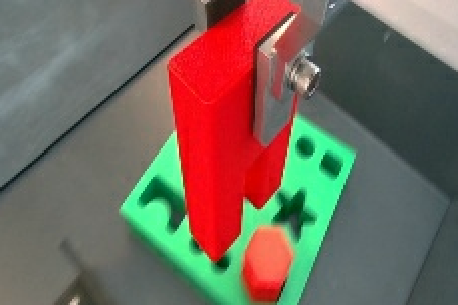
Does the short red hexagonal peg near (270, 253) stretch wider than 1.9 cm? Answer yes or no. Yes.
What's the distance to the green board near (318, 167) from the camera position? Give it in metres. 0.427 m or so.
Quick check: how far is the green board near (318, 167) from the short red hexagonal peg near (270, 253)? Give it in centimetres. Approximately 14.7 cm.
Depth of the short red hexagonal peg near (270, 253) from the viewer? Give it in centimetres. Approximately 32.1 cm.
